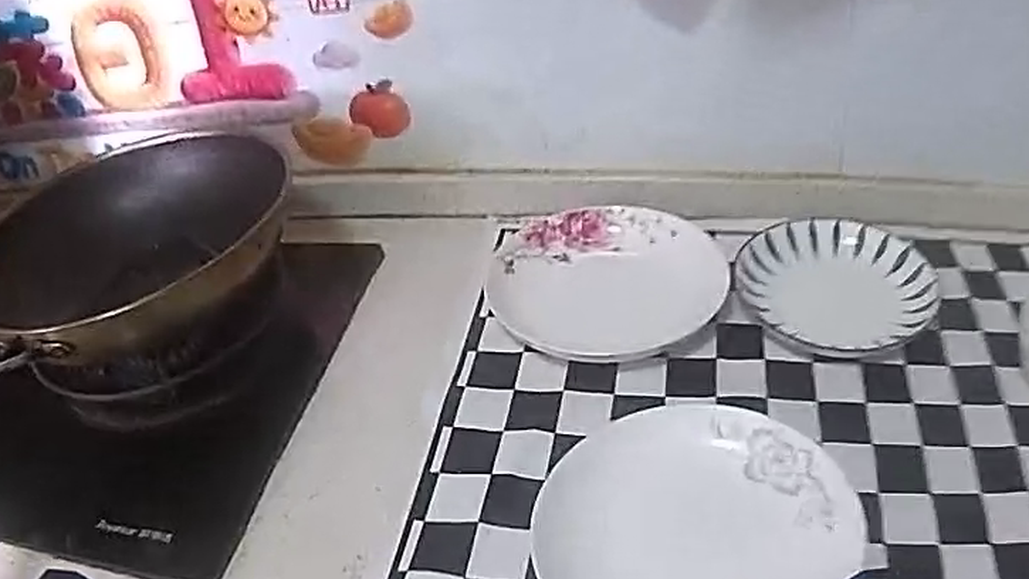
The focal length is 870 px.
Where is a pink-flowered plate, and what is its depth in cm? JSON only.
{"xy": [602, 281], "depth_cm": 78.4}
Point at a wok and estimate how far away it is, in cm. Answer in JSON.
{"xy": [124, 260], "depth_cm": 77.7}
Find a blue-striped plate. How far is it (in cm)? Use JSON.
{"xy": [840, 288], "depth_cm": 72.7}
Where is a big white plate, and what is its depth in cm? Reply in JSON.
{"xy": [699, 541], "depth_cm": 55.6}
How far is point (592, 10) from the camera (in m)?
0.742
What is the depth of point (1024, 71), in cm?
66.4
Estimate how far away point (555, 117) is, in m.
0.825
